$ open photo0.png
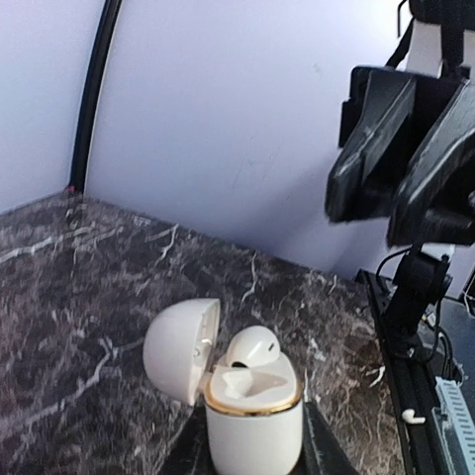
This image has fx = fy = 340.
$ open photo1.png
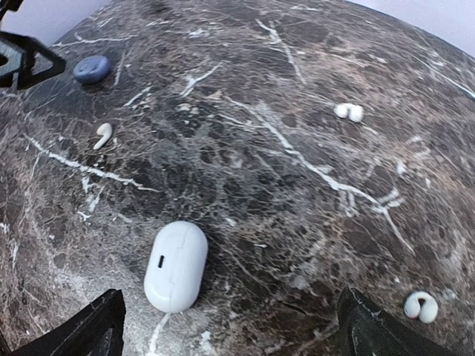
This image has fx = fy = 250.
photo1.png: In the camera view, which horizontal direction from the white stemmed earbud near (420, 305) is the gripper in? left
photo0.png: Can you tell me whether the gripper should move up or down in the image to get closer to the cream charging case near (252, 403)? up
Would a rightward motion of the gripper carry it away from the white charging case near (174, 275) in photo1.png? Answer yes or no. yes
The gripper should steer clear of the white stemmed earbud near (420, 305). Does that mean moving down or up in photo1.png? up
